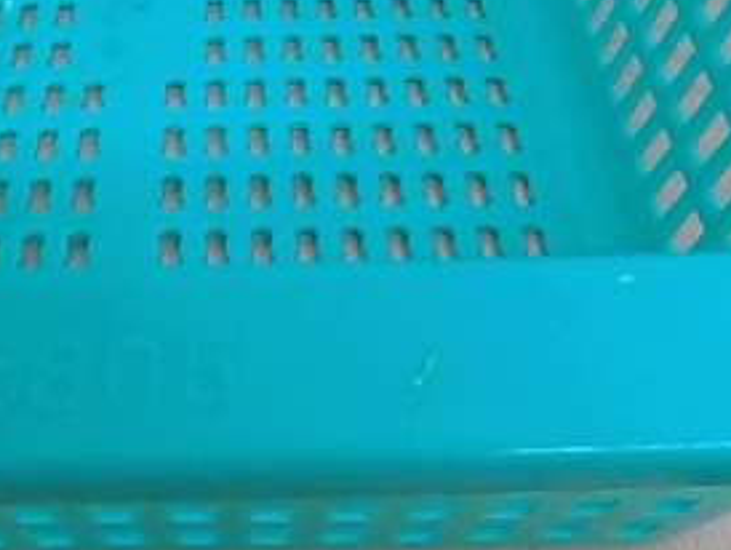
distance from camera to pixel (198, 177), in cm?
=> 21.5 cm
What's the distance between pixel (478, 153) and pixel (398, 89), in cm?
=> 2.5 cm
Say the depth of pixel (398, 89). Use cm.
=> 23.7 cm
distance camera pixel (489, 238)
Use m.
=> 0.216 m
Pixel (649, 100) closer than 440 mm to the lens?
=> Yes
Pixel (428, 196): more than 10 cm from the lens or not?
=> Yes
